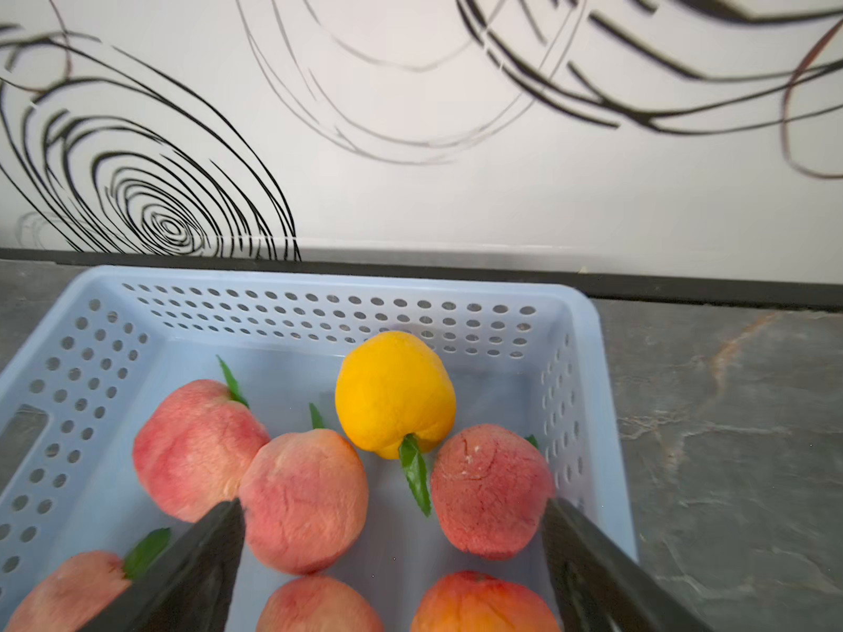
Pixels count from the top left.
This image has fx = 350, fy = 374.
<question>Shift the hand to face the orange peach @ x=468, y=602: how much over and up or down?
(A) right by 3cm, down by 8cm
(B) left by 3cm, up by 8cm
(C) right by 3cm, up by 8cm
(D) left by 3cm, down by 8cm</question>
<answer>(A)</answer>
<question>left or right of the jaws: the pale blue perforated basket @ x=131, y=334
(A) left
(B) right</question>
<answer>(A)</answer>
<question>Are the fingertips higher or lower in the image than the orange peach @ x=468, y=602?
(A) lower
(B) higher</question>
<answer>(B)</answer>
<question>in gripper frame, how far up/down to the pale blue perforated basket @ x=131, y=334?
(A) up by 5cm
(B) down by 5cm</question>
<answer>(B)</answer>
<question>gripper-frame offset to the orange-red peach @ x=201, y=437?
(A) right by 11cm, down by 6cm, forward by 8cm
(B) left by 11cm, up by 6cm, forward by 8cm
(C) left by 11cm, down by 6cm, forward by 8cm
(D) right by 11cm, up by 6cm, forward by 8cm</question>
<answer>(C)</answer>
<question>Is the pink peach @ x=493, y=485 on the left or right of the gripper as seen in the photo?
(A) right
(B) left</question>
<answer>(A)</answer>
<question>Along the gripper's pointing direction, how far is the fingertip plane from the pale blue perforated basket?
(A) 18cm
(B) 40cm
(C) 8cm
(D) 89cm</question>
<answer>(A)</answer>
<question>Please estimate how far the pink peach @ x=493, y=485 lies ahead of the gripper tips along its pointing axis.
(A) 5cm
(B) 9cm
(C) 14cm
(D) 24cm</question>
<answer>(A)</answer>
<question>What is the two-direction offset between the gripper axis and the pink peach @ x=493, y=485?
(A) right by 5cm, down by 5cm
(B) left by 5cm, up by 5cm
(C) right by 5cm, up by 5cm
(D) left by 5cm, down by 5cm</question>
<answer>(A)</answer>
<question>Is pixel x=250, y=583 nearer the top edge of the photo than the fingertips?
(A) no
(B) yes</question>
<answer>(A)</answer>
